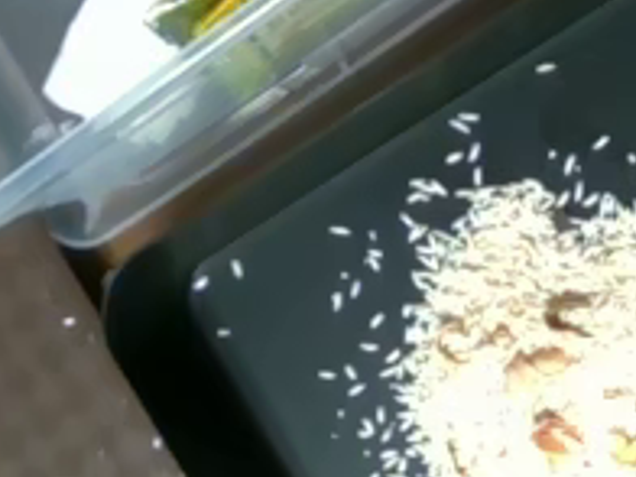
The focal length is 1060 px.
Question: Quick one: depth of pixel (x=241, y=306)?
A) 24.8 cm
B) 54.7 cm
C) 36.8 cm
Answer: C

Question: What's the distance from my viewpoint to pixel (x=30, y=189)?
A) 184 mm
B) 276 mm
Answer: B

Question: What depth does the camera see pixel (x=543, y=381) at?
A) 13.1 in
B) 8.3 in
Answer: A

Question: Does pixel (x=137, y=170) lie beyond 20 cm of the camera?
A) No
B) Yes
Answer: B

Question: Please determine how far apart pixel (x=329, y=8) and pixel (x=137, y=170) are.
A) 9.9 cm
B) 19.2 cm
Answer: A

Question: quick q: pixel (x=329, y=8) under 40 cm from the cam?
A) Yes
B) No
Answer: A

